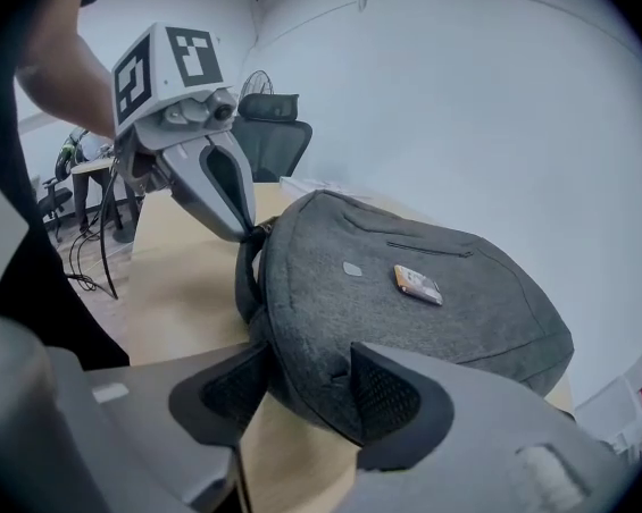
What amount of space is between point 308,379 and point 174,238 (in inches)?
10.47

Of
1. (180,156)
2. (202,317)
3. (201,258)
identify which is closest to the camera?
(180,156)

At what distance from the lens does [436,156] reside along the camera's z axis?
25.37 inches

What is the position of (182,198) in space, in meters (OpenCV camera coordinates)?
(-0.109, -0.048, 0.108)

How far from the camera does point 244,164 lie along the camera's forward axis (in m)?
0.16

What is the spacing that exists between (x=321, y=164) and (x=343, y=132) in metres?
0.28

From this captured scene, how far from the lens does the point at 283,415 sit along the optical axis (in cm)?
8.9

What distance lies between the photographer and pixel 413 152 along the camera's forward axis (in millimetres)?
720

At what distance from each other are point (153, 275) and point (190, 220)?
14.6 centimetres

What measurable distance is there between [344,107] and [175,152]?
3.994 ft

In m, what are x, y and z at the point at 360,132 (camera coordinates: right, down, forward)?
(0.243, -0.734, 0.884)

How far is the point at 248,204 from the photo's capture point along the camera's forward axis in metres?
0.16

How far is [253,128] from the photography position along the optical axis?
2.527 ft

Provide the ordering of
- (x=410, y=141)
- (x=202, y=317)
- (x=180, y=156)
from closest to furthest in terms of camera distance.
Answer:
(x=180, y=156), (x=202, y=317), (x=410, y=141)

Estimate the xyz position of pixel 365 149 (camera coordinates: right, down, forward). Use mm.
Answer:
(264, -624, 901)

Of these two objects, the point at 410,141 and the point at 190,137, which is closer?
the point at 190,137

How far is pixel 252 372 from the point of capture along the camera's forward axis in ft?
0.23

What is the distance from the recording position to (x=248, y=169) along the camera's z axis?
0.16 metres

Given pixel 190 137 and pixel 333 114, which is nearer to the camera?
pixel 190 137

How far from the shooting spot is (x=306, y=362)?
0.08 metres

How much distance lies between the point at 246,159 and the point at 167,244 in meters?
0.17

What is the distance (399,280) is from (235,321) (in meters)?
0.16
